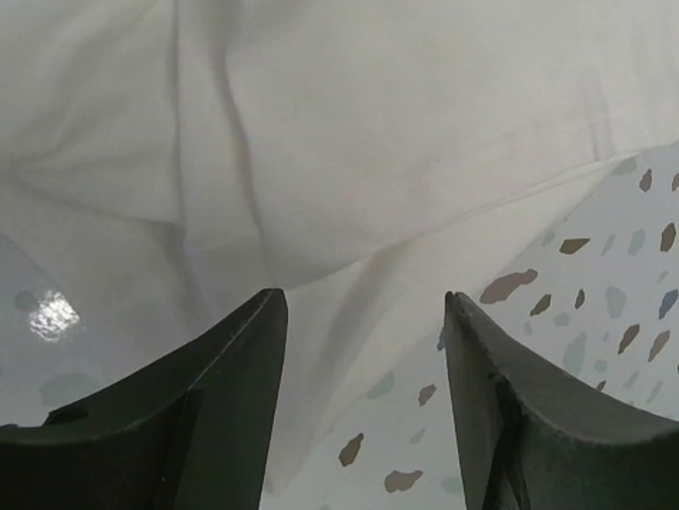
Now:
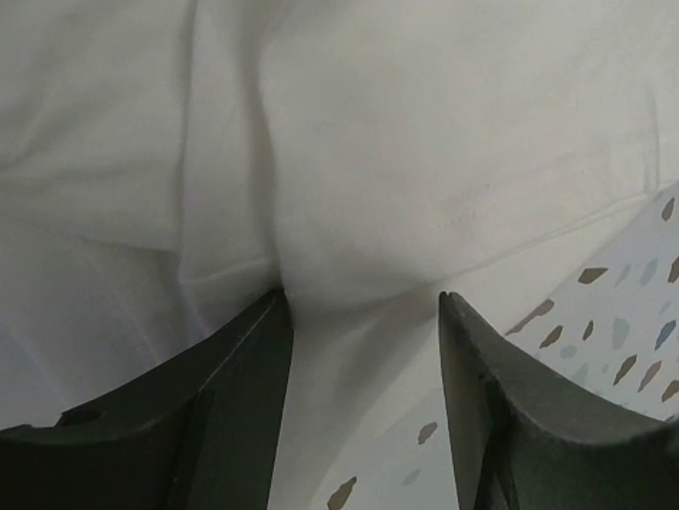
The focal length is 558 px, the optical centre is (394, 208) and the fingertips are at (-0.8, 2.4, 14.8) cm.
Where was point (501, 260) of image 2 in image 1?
[457, 223]
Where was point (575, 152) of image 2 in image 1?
[520, 129]
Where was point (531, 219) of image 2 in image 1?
[483, 189]
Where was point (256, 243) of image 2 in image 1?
[245, 212]
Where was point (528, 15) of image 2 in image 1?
[453, 18]
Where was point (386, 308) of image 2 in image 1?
[362, 266]
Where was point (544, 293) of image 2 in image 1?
[510, 256]
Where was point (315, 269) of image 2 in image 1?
[295, 232]
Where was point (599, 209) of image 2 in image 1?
[550, 176]
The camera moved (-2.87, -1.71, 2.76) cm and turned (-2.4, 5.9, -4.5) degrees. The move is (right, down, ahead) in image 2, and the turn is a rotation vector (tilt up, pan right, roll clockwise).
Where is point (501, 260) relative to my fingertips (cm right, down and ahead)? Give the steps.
Same point in image 1: (457, 223)
Lens distortion: small
With the camera's turn undone = (457, 223) rotated by (2.4, -5.9, 4.5) degrees = (399, 202)
Parallax in x = 399 - 501 = -102 px
Pixels from centre = 399 - 394 = 5 px
Depth = (focal length · move right - pixels from centre · move ahead) / parallax = (558 · (-2.87) - 5 · 2.76) / (-102) = (-1601.46 - 13.8) / (-102) = -1615.26 / (-102) = 15.8 cm
Right of the camera = (x - centre x) · depth / focal length = (501 - 394) · 15.8 / 558 = 3.0 cm
Down from the camera = (y - centre y) · depth / focal length = (260 - 208) · 15.8 / 558 = 1.5 cm
From the fingertips = (right, down, depth) - fingertips = (3.0, 1.5, 15.8) - (-0.8, 2.4, 14.8) = (3.8, -0.9, 1.0) cm
If I closed now, would that point be between the fingertips? maybe
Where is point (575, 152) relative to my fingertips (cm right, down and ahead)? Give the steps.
Same point in image 1: (520, 129)
Lens distortion: small
With the camera's turn undone = (520, 129) rotated by (2.4, -5.9, 4.5) degrees = (468, 114)
Parallax in x = 468 - 575 = -107 px
Pixels from centre = 468 - 394 = 74 px
Depth = (focal length · move right - pixels from centre · move ahead) / parallax = (558 · (-2.87) - 74 · 2.76) / (-107) = (-1601.46 - 204.24) / (-107) = -1805.7 / (-107) = 16.9 cm
Right of the camera = (x - centre x) · depth / focal length = (575 - 394) · 16.9 / 558 = 5.5 cm
Down from the camera = (y - centre y) · depth / focal length = (152 - 208) · 16.9 / 558 = -1.7 cm
From the fingertips = (right, down, depth) - fingertips = (5.5, -1.7, 16.9) - (-0.8, 2.4, 14.8) = (6.3, -4.1, 2.1) cm
If I closed now, would that point be between the fingertips? no
